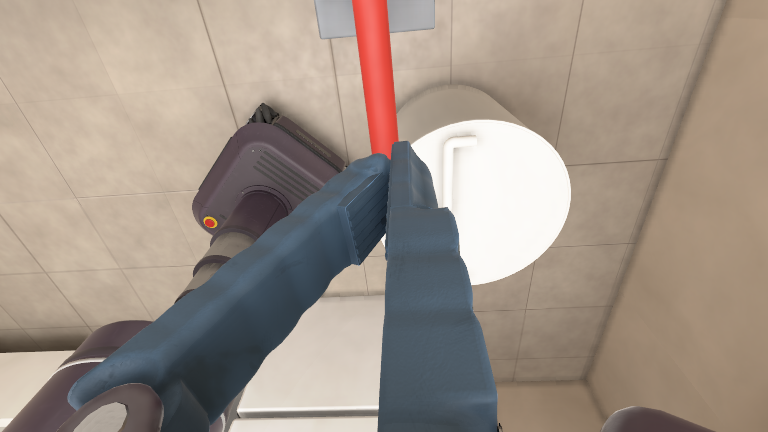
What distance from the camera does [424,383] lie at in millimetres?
65

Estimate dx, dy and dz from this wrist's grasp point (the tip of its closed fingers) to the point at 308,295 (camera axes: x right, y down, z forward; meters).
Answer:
(-0.035, 0.054, -0.061)

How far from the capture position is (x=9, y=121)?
4.115 ft

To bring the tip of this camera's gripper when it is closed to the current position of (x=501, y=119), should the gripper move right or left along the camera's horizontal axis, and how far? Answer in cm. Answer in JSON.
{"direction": "right", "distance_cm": 25.9}

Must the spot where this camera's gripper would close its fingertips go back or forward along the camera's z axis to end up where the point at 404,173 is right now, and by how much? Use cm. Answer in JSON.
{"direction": "back", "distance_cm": 4.4}

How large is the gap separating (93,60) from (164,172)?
41.4 cm

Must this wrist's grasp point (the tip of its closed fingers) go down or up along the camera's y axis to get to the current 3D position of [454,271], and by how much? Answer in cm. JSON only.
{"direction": "down", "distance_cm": 3.9}

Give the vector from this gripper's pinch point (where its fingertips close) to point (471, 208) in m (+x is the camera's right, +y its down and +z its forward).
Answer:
(0.214, 0.005, 0.675)

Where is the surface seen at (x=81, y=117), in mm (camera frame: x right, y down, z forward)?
(-1084, -353, 1239)

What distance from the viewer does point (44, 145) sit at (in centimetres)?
130.0

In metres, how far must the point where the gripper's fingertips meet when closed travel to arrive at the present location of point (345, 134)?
1.098

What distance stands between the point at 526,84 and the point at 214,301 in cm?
125.1

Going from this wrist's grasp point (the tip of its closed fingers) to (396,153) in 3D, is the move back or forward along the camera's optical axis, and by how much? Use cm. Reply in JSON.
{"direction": "back", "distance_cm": 2.4}

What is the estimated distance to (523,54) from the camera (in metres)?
1.093

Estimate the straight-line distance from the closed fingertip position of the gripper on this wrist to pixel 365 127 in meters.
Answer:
1.081

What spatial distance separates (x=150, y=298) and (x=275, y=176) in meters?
1.140

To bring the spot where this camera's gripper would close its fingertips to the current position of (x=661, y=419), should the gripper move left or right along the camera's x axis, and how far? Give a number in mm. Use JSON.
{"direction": "right", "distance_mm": 44}

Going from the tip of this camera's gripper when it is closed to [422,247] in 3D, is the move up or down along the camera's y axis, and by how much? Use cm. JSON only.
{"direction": "down", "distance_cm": 3.3}

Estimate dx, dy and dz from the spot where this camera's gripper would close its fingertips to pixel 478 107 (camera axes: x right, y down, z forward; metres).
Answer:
(0.230, -0.247, 0.671)

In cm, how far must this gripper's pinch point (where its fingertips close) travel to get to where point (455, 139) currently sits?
59.6
